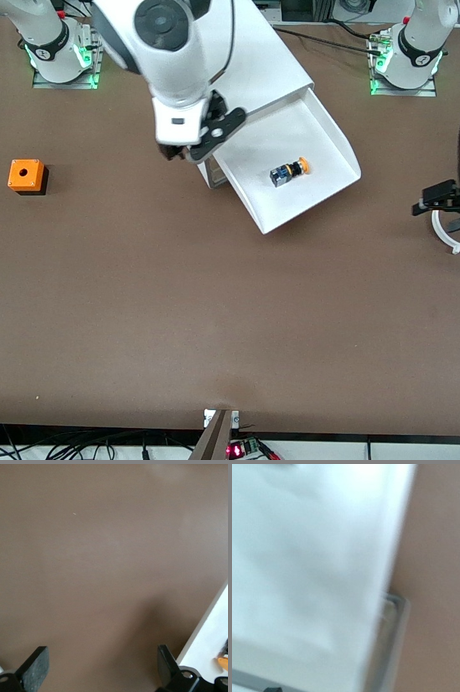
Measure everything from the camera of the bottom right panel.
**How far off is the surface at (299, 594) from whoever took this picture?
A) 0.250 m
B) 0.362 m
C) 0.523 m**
A

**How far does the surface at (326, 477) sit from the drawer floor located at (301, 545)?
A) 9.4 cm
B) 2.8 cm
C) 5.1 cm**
C

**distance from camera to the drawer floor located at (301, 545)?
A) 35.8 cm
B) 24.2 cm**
B

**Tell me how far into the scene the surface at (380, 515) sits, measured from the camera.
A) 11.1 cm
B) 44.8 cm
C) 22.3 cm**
C

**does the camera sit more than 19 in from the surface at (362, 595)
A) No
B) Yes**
A

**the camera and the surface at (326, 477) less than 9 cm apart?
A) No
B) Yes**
A

